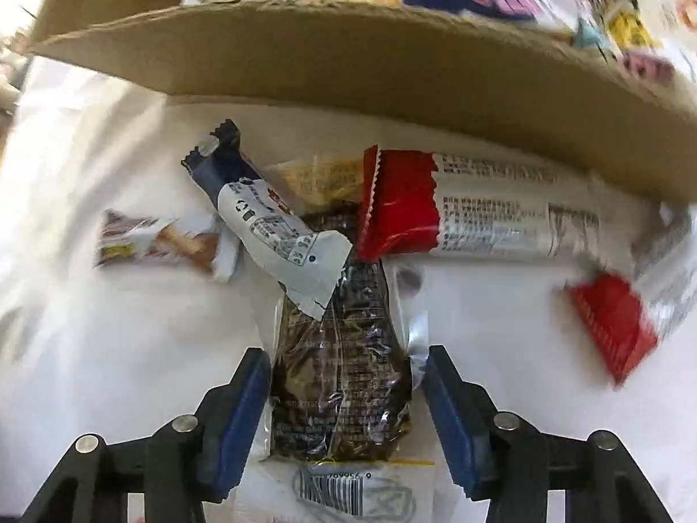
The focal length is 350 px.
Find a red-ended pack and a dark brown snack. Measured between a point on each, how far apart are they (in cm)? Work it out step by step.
Red-ended pack: pixel (526, 205), depth: about 10.7 cm
Dark brown snack: pixel (341, 384), depth: about 10.1 cm
Gap across the image: about 8.3 cm
Depth gap = 10.7 - 10.1 = 0.6 cm
Straight-line distance = sqrt(gap across the image^2 + depth gap^2) = sqrt(8.3^2 + 0.6^2) = 8.3 cm
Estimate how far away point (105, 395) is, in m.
0.14
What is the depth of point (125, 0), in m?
0.11
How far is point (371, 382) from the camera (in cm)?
10.0
